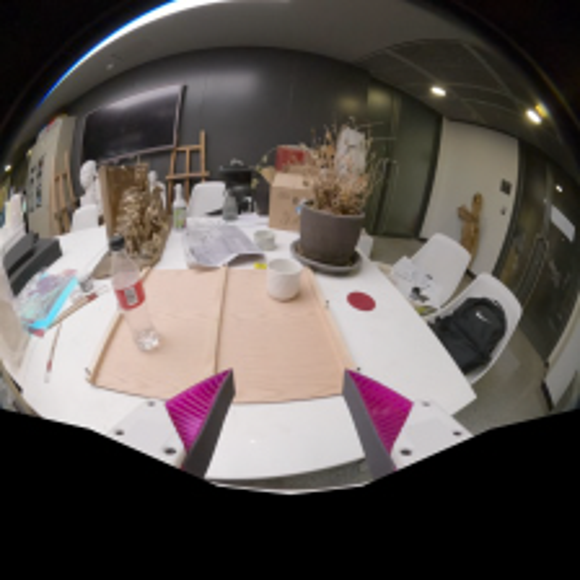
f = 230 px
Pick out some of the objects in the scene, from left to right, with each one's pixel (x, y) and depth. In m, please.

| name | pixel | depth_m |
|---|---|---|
| clear plastic bottle | [125, 275] | 0.305 |
| clear plastic bottle | [179, 213] | 0.901 |
| wooden easel | [203, 174] | 2.134 |
| white chair | [205, 198] | 1.800 |
| clear plastic bottle | [231, 208] | 1.065 |
| white cup | [265, 239] | 0.821 |
| white cup | [283, 275] | 0.549 |
| cardboard box | [286, 190] | 0.954 |
| brown plant pot | [327, 239] | 0.702 |
| red round coaster | [361, 301] | 0.643 |
| white chair | [441, 257] | 1.269 |
| black backpack | [472, 330] | 0.755 |

